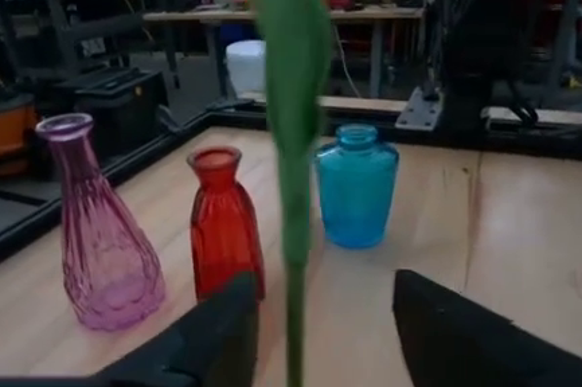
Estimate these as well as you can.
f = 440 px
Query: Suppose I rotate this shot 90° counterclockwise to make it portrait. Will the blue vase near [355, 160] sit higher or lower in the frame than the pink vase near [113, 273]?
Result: higher
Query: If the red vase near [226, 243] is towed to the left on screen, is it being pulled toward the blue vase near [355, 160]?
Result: no
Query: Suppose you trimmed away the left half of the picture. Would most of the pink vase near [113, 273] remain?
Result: no
